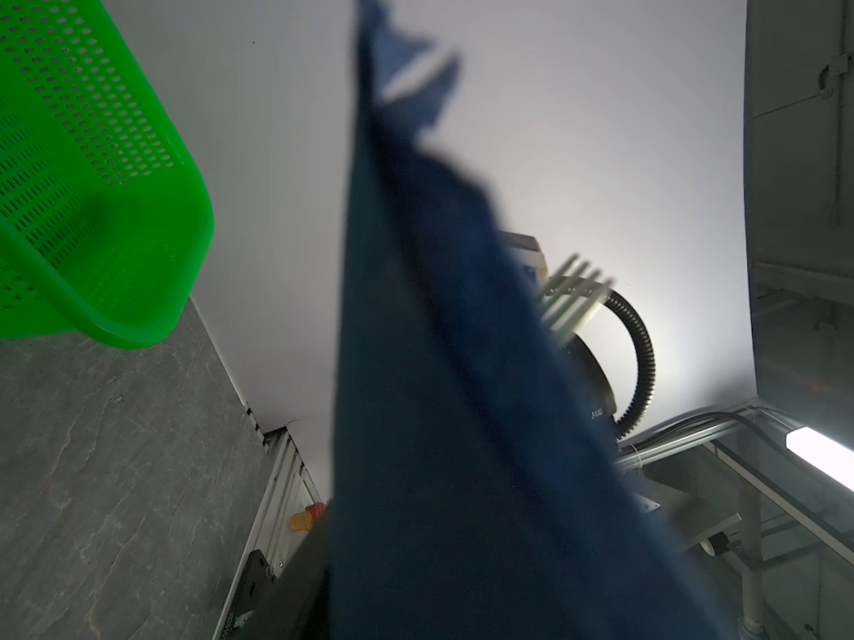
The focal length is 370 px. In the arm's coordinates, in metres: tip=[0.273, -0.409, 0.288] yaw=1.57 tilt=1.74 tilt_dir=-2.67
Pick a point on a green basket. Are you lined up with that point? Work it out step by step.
Green basket: pixel (49, 210)
Going straight down, the gripper lands: left of the image
Gap right in the image ≈ -0.243 m (measured parallel to the ground, though from here the point appears right of the landing spot)
Gap up in the image ≈ 0.232 m
Image right, in the arm's axes = (cos(yaw), sin(yaw)) = (cos(1.57), sin(1.57)) = (0.001, 1.000)
Image up, in the arm's axes = (-sin(yaw), cos(yaw)) = (-1.000, 0.001)
Move = gap right × image right + gap up × image up = -0.243 × (0.001, 1.000) + 0.232 × (-1.000, 0.001) = (-0.232, -0.243) m
Target = tip + move = (0.273, -0.409) + (-0.232, -0.243) = (0.041, -0.652) m
Length of the move = √((-0.232)² + (-0.243)²) = 0.336 m
Lined up (within 0.02 m)? 0.336 ≥ 0.02, so no
